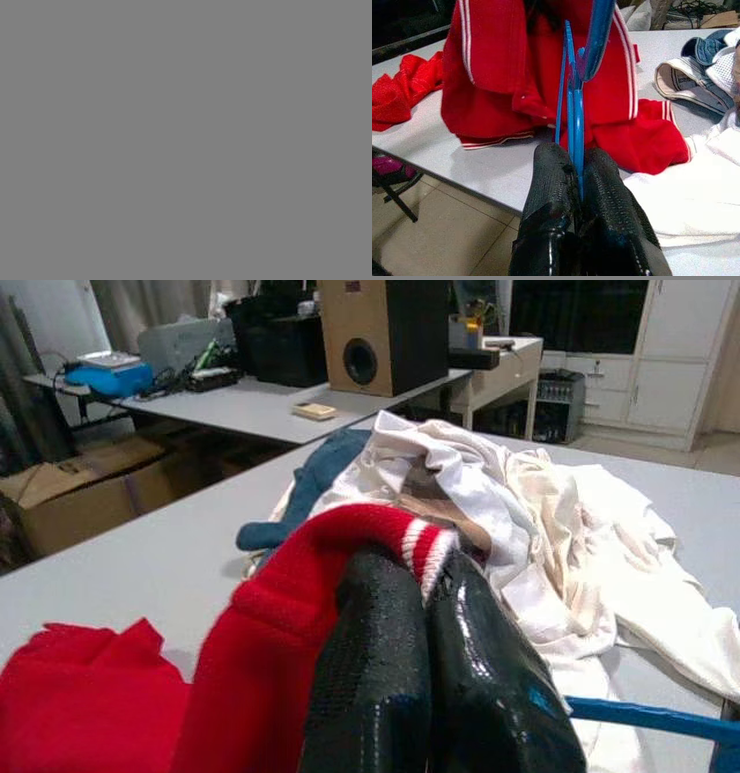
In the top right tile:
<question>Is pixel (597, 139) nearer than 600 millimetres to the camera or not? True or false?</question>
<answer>true</answer>
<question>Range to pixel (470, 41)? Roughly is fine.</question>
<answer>225 millimetres</answer>
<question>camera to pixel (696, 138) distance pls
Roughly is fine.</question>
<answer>258 millimetres</answer>
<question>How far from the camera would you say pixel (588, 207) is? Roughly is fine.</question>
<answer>65 millimetres</answer>
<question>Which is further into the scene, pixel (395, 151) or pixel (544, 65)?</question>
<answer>pixel (395, 151)</answer>
